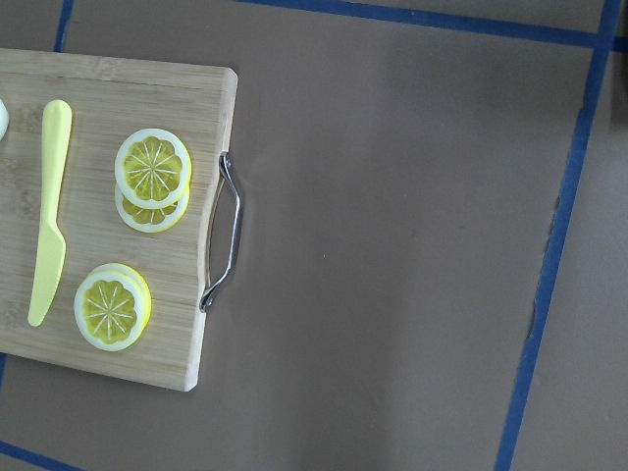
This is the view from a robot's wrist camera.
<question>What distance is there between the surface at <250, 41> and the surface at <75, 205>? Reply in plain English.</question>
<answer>18.4 centimetres or so.</answer>
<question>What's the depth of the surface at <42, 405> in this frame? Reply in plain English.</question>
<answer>37.3 centimetres, roughly.</answer>
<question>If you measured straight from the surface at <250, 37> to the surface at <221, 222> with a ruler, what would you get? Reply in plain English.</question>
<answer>roughly 14.1 centimetres</answer>
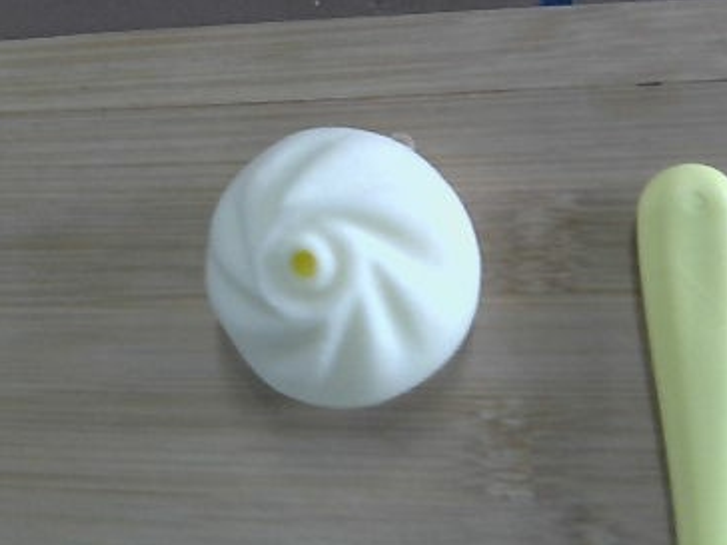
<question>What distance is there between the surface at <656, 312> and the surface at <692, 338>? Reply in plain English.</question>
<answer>0.9 centimetres or so.</answer>
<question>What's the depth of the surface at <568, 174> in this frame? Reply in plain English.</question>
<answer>20.1 centimetres, roughly.</answer>
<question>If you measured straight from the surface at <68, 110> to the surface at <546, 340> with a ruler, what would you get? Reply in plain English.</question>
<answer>roughly 12.9 centimetres</answer>
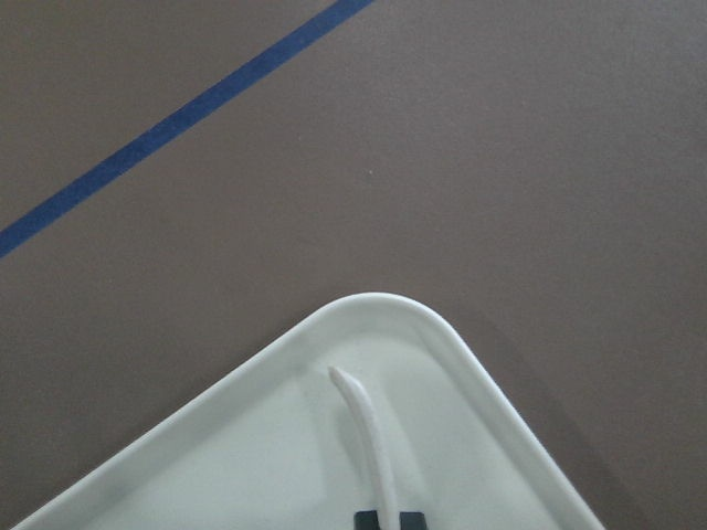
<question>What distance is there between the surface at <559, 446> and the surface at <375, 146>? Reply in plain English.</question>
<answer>12.5 centimetres or so.</answer>
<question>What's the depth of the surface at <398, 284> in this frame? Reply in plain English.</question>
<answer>18.6 centimetres, roughly.</answer>
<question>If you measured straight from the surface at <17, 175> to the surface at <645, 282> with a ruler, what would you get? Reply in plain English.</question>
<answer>roughly 24.4 centimetres</answer>
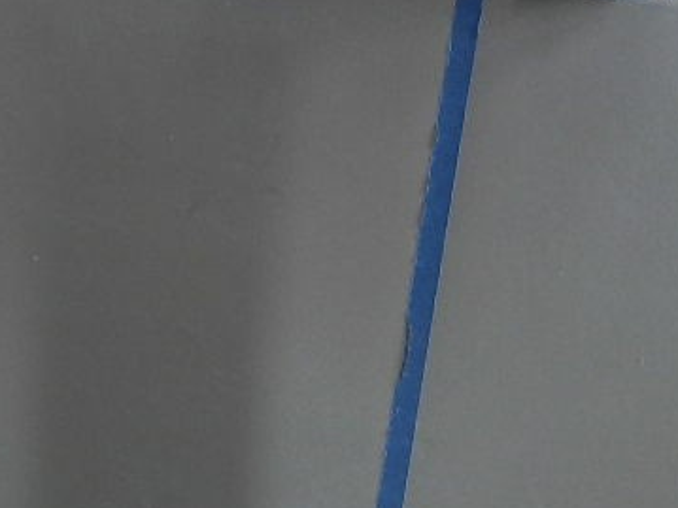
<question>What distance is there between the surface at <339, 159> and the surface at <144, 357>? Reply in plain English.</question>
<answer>11.0 centimetres or so.</answer>
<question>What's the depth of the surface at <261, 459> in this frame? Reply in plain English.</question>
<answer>35.0 centimetres, roughly.</answer>
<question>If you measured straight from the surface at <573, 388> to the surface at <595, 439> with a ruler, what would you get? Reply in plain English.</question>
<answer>roughly 2.2 centimetres</answer>
